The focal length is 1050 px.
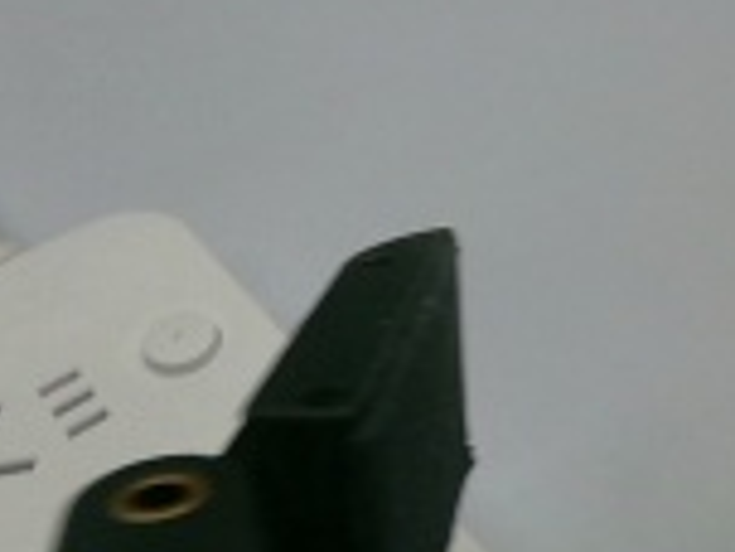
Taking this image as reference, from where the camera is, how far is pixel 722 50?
1.036 feet

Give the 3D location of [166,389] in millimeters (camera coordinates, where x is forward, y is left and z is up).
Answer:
(214, 37, -22)

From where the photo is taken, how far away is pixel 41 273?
242 millimetres

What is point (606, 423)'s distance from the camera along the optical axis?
0.735 ft

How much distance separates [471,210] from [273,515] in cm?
20.6

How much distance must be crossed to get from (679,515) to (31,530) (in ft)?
0.389

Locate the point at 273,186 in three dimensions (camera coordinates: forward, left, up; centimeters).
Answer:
(30.4, 2.4, 2.4)

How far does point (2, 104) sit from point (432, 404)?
0.287 m

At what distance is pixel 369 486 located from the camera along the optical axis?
0.263ft

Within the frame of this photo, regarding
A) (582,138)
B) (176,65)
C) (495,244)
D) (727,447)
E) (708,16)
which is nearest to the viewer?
(727,447)

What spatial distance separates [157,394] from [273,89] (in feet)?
0.482

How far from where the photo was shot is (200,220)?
0.980ft

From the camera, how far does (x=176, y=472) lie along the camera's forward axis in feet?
0.272

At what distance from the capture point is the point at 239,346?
21.9 cm

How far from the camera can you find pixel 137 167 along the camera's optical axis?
319mm

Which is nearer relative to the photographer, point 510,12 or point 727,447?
point 727,447

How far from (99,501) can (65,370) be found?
0.145m

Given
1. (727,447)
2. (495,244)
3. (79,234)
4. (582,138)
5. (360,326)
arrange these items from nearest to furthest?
(360,326) → (727,447) → (79,234) → (495,244) → (582,138)

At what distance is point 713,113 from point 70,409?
187 millimetres

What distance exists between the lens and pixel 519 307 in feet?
0.833

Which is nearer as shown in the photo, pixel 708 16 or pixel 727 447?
pixel 727 447

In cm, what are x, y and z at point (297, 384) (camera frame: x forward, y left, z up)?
(8.6, 0.5, -0.9)

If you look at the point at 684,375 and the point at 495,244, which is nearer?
the point at 684,375
